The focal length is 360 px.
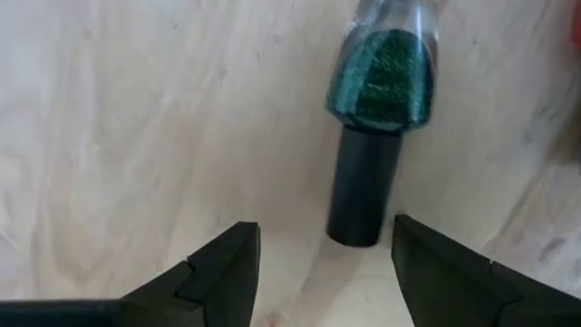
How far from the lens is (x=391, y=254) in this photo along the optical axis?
10.5 cm

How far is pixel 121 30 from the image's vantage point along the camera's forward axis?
10.1 centimetres

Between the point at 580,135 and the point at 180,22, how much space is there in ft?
0.370

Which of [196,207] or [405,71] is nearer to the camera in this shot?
[405,71]

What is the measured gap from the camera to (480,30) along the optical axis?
3.55 inches

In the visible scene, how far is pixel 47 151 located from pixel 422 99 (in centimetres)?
11.5

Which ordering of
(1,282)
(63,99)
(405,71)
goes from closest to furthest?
1. (405,71)
2. (63,99)
3. (1,282)

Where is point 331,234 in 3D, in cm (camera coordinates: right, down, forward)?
(1.2, 2.1, 10.4)

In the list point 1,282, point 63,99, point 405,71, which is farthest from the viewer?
point 1,282

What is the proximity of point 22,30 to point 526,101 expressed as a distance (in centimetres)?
14.5

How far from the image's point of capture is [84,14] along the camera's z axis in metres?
0.101

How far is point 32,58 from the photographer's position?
0.107 metres

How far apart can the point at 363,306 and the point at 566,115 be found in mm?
81

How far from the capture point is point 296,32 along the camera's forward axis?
0.314ft

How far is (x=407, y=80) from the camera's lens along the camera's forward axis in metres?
0.084

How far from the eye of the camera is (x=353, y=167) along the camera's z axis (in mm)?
95

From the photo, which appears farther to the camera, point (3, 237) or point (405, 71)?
point (3, 237)

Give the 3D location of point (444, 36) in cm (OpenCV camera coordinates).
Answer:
(4.0, -3.3, 9.2)

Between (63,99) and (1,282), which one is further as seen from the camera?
(1,282)

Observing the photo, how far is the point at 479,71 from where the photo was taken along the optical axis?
93 mm

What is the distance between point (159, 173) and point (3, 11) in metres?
0.065

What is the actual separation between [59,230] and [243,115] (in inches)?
3.11

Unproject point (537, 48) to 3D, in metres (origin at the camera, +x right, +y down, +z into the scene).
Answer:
(0.063, -0.029, 0.090)
